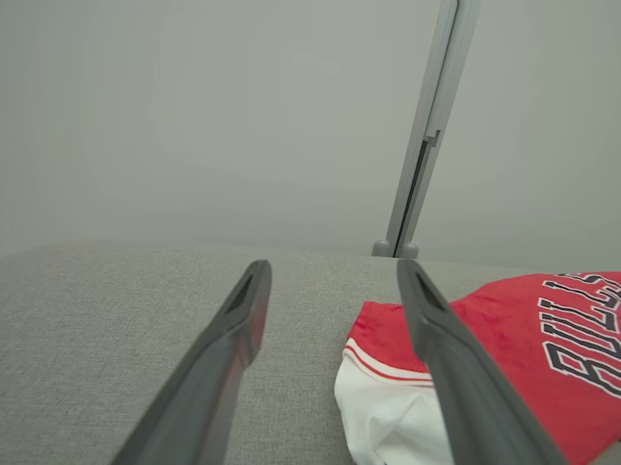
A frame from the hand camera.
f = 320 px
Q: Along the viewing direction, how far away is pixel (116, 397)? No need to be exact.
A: 0.21m
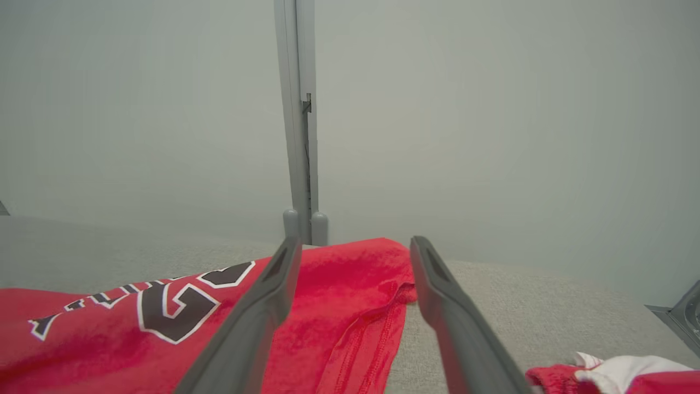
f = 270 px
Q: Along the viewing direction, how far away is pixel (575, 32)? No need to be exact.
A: 0.41m
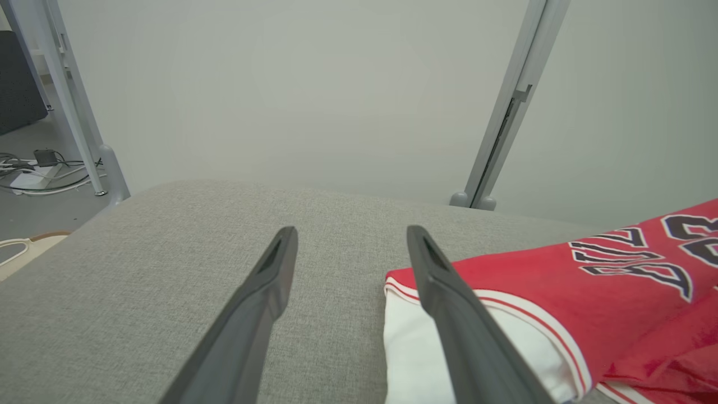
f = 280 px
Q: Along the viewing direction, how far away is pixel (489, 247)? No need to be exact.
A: 0.29m
